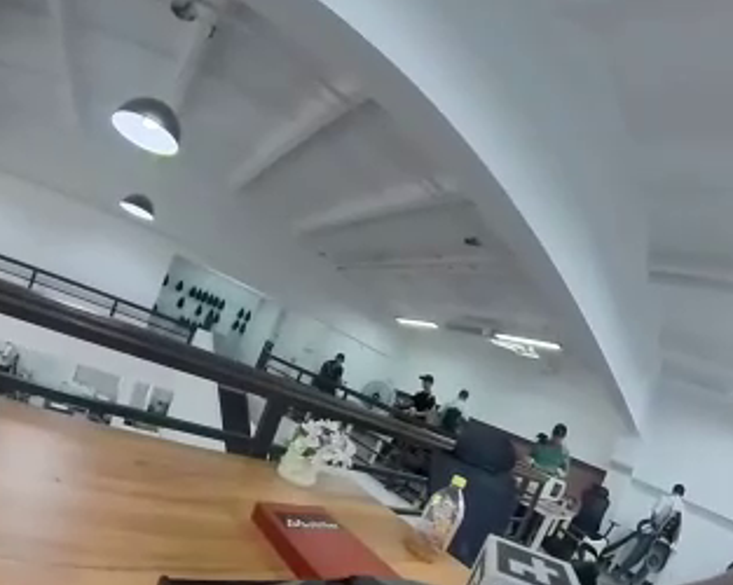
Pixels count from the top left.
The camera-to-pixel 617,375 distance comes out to 3.05 m.
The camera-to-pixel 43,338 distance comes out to 4.05 m.
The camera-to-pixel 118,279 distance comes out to 5.13 m.
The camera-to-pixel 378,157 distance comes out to 4.13 m.
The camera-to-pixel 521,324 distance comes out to 5.65 m.
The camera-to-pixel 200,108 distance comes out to 4.17 m.
